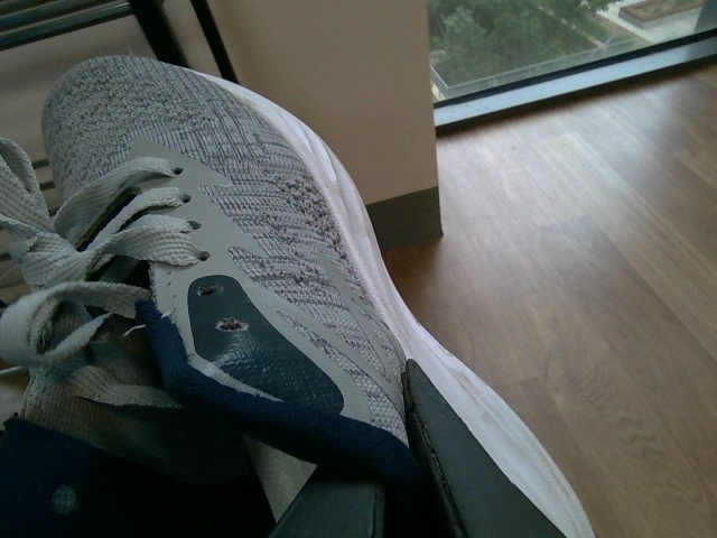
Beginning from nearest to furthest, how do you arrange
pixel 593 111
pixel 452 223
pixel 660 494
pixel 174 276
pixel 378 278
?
pixel 174 276 < pixel 378 278 < pixel 660 494 < pixel 452 223 < pixel 593 111

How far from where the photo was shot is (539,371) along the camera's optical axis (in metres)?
0.64

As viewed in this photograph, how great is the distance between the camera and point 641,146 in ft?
3.16

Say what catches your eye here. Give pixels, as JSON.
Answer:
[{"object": "floor-level window", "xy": [538, 46]}]

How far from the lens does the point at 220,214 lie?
0.341ft

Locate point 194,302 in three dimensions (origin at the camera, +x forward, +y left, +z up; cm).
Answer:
(7.7, 2.9, -0.5)

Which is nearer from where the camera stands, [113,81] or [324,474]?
[324,474]

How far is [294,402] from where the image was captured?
0.211 feet

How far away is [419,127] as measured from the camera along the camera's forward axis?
0.60 metres

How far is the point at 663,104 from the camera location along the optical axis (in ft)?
3.48

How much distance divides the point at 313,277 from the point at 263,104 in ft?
0.31

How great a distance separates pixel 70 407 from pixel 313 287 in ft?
0.21

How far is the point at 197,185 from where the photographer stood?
11.4 cm

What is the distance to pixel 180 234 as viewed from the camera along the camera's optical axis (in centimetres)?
9.1

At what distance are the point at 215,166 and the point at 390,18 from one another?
444 millimetres

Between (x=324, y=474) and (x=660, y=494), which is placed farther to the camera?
(x=660, y=494)

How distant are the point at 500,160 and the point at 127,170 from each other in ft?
3.27

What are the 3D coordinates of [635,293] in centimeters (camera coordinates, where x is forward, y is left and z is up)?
(70.6, -44.1, -3.0)
